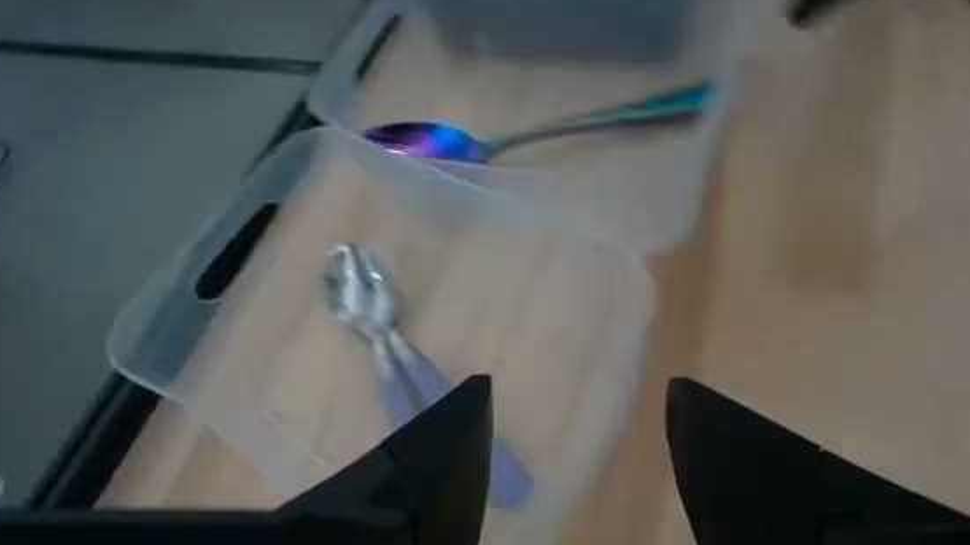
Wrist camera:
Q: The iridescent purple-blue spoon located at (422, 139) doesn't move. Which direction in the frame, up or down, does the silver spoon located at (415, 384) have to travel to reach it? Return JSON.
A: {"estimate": "up"}
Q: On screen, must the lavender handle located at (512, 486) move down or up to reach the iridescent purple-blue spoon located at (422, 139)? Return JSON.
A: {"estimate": "up"}
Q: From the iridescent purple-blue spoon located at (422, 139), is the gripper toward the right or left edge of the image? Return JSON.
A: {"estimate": "right"}
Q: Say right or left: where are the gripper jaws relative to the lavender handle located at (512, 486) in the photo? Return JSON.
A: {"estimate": "right"}
